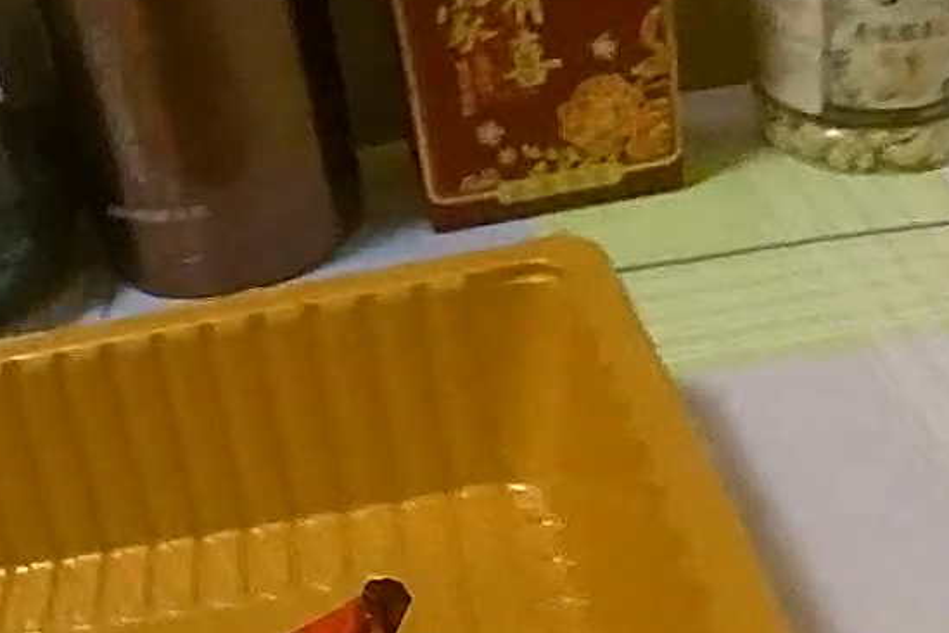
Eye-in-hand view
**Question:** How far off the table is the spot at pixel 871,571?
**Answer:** ~0 mm.

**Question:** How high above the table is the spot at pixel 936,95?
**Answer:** ~33 mm.

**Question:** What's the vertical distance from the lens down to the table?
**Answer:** ~248 mm.

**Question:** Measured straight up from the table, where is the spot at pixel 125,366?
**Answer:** ~53 mm.

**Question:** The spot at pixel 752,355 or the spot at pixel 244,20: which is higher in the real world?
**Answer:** The spot at pixel 244,20.

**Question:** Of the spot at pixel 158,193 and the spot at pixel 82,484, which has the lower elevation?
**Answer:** The spot at pixel 82,484.

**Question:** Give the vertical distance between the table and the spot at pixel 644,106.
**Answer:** ~39 mm.

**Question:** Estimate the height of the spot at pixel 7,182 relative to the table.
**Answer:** ~56 mm.

